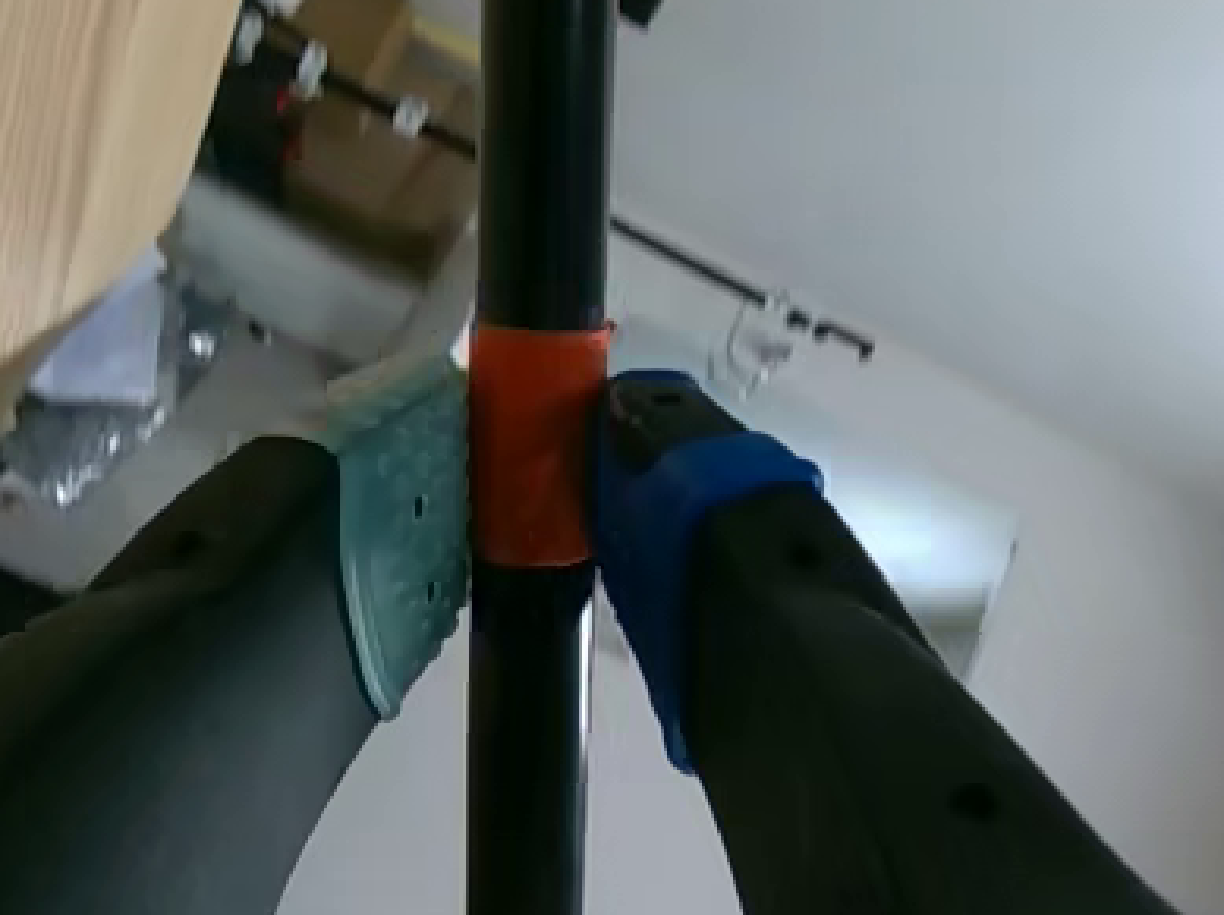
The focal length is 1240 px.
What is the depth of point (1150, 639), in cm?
257.6
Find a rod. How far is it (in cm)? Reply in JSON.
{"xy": [555, 4], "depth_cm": 10.8}
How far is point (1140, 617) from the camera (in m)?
2.584
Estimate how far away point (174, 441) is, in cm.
223.8
